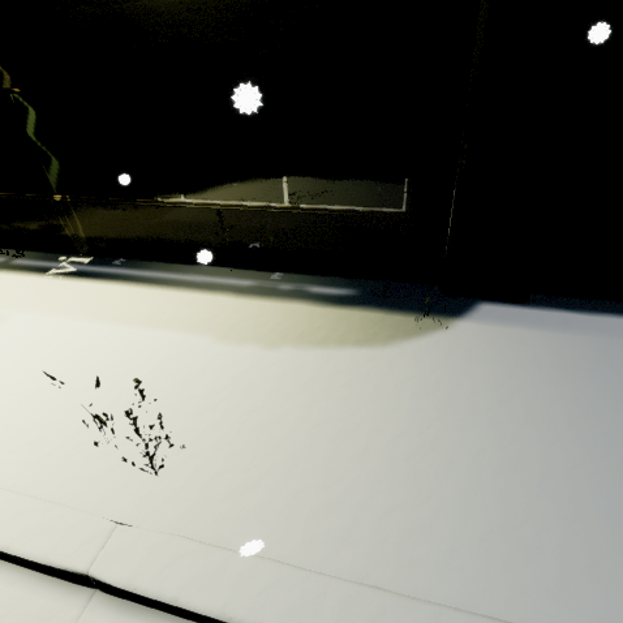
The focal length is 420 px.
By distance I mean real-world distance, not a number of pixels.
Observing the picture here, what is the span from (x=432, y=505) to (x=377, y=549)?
511 mm

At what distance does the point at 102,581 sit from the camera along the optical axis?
2728 mm

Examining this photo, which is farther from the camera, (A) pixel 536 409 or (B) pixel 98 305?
(B) pixel 98 305

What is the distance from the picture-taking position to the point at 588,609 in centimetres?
247

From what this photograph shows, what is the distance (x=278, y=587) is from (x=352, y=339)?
246 cm

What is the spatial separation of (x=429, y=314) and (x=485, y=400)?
1.34 meters

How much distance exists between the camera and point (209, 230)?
18.8ft

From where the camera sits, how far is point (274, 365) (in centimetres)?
425

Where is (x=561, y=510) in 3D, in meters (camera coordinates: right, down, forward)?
(1.71, 1.36, 2.94)

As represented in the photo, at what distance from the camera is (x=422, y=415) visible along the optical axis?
12.0ft

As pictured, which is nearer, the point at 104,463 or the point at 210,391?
the point at 104,463

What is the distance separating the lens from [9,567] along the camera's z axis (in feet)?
9.71

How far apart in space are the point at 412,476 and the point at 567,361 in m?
2.10

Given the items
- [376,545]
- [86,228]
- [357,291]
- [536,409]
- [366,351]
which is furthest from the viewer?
[86,228]

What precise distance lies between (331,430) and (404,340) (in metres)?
1.40

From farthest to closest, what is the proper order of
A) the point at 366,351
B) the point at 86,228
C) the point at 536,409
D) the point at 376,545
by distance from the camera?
the point at 86,228 → the point at 366,351 → the point at 536,409 → the point at 376,545

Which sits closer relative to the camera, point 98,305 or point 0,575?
point 0,575

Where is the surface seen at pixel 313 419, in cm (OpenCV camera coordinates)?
(1, 93, 366)

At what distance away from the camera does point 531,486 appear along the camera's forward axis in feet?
10.1

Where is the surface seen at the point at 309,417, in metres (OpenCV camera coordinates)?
(-0.02, 0.92, 3.68)

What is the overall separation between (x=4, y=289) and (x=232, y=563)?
5259 millimetres

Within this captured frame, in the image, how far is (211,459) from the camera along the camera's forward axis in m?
3.38

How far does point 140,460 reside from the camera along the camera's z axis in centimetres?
341
